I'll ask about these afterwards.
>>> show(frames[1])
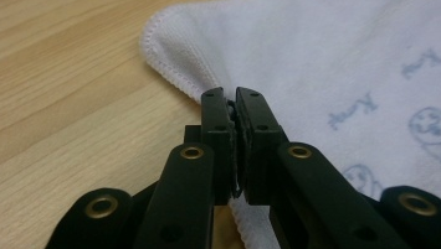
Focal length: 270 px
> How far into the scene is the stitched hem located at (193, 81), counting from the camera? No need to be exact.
106 mm.
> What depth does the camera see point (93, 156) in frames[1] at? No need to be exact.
105 mm.
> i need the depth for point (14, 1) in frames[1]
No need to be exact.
128 mm.
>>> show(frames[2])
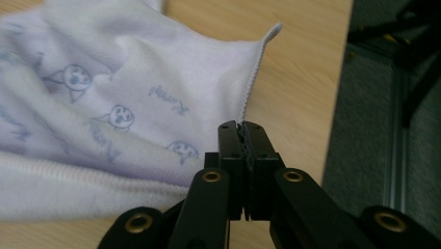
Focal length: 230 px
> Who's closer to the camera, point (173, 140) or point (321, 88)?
Point (173, 140).
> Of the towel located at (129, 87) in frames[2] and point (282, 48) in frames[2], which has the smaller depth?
The towel located at (129, 87) in frames[2].
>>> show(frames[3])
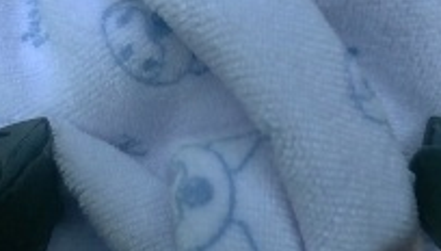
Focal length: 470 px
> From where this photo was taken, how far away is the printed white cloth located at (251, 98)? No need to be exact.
86 mm.
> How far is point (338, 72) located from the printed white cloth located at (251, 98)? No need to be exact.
17 mm.
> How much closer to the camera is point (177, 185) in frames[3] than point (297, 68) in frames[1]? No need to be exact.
28 mm.
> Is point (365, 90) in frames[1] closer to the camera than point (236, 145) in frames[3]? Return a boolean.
False
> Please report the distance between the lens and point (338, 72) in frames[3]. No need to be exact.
90 mm.
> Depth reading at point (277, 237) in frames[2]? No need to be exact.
74 mm.
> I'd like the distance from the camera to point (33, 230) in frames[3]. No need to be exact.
85 mm.
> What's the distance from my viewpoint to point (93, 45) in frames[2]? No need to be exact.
188 mm.
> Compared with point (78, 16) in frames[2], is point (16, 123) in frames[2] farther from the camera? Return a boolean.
False
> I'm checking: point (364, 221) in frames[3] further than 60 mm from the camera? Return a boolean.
True
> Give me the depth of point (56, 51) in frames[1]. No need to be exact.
121 mm.
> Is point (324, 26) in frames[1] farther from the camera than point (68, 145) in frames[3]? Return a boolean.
True
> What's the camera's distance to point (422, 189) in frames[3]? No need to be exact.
95 mm.
